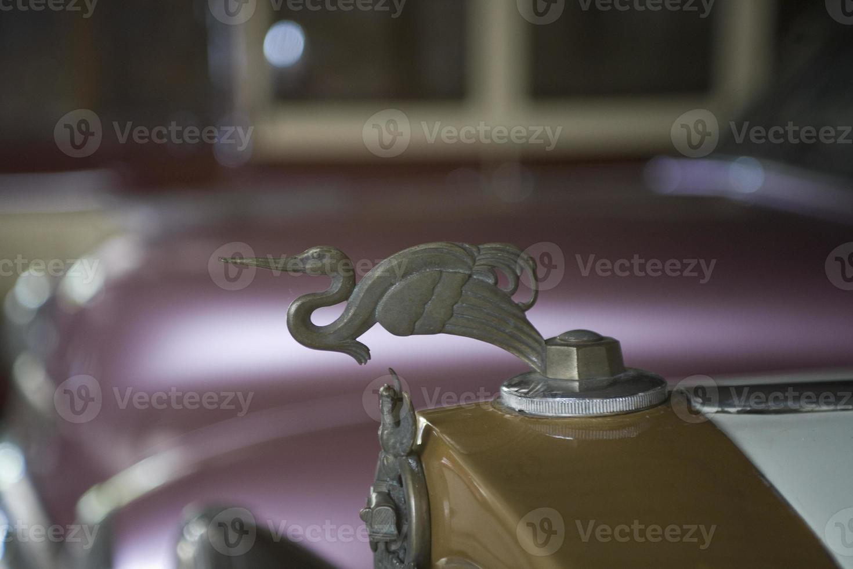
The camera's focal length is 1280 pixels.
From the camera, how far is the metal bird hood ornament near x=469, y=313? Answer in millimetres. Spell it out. six hundred six millimetres
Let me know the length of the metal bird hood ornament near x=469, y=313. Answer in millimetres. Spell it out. two hundred fifteen millimetres
